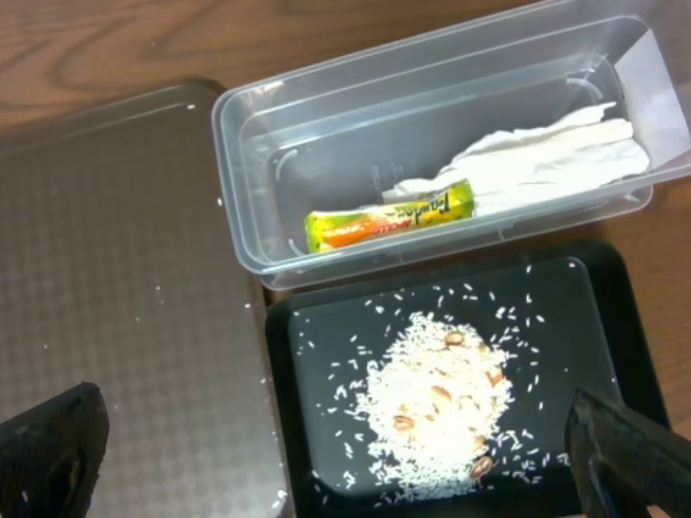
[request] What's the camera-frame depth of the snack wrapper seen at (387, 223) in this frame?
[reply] 14.4 inches.
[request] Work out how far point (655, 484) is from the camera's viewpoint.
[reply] 2.8 inches.
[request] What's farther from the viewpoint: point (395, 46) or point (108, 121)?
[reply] Point (108, 121).
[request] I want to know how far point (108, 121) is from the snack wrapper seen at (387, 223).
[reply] 11.3 inches.
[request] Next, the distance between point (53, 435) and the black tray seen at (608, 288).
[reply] 15.1 inches.
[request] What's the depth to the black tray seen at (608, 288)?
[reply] 14.4 inches.
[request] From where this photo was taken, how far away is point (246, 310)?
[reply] 15.7 inches.
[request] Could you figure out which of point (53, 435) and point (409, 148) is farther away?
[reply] Point (409, 148).
